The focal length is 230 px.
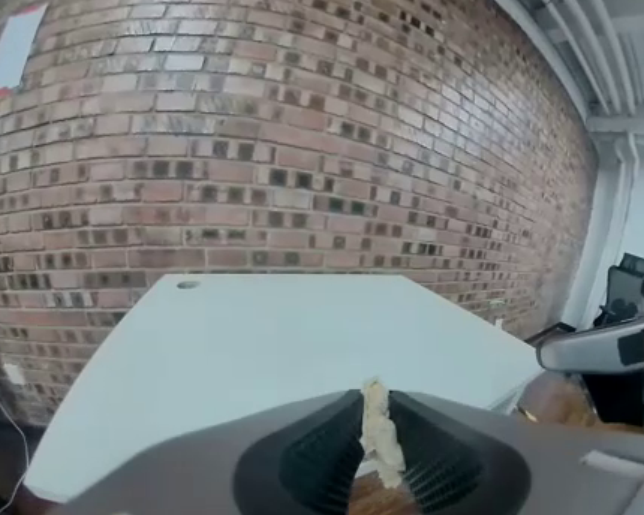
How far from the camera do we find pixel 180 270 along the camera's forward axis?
630mm

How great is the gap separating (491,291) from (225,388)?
4.619 feet

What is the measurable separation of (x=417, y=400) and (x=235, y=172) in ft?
2.208

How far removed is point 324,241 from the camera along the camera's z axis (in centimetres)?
73.5

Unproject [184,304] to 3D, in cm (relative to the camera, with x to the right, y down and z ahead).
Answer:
(-29.3, 9.3, 45.7)

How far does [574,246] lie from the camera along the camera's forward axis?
1.496 metres

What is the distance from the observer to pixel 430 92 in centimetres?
70.5

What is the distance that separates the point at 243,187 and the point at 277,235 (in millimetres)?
167

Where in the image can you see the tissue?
(376,437)

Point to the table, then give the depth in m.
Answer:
(267, 348), 0.347 m

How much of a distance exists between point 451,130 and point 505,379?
36.18 inches

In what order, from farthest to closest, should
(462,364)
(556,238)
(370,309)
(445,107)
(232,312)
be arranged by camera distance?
(556,238) > (445,107) > (370,309) > (232,312) > (462,364)

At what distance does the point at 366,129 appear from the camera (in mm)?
683

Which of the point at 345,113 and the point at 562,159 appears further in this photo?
the point at 562,159

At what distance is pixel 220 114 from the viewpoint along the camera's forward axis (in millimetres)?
567

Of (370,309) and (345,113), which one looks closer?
(370,309)

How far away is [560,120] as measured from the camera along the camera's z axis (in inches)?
39.52

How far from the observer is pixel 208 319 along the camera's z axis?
412mm

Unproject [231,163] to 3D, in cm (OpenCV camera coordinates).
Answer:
(-25.3, -25.6, 60.8)
